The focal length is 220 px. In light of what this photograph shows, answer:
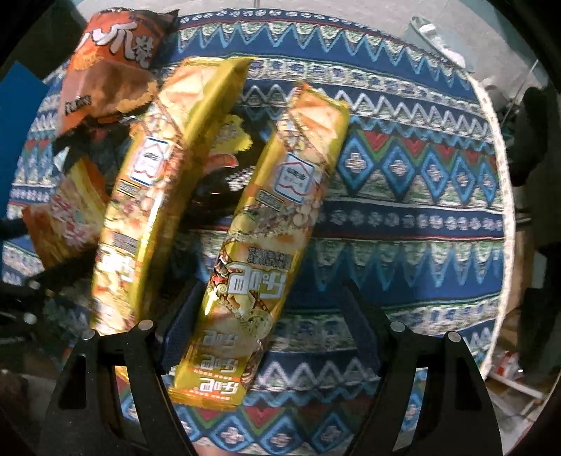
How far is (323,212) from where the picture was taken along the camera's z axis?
0.14 metres

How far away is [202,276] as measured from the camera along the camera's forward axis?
136mm

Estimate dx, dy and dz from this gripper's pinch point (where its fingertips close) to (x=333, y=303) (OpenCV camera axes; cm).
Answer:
(4.0, 1.4, 0.3)

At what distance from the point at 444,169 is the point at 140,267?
0.746 feet

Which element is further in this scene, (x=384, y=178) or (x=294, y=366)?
(x=384, y=178)

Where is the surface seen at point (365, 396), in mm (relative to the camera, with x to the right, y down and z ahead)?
(70, 127, 113)

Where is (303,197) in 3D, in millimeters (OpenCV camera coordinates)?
(17, -16, 112)

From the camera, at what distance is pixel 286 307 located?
0.13 m

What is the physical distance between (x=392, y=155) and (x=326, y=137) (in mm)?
67

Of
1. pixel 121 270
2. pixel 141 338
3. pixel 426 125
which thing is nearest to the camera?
pixel 141 338

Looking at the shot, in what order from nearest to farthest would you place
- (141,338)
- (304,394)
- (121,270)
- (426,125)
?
(141,338) → (121,270) → (304,394) → (426,125)

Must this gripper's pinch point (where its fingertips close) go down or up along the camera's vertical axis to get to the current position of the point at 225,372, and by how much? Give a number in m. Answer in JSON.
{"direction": "down", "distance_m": 0.044}

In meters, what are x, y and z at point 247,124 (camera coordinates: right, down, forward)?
(-0.018, -0.077, 0.149)

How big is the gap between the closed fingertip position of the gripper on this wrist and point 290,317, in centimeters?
2.5

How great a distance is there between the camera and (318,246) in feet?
0.46

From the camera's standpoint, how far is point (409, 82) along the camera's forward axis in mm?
142

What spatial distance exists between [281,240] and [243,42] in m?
0.18

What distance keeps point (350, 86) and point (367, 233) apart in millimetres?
123

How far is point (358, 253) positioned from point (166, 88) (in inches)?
6.20

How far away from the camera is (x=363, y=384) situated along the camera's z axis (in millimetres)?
116

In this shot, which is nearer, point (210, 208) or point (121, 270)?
point (121, 270)

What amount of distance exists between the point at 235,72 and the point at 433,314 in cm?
21.2

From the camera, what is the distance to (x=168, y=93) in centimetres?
9.1

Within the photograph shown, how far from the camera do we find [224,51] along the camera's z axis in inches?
5.82

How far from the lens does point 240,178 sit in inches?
5.07

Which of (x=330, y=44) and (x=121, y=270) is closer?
(x=121, y=270)

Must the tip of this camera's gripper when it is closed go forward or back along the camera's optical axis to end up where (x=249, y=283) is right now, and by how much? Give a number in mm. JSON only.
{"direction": "back", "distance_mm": 27}
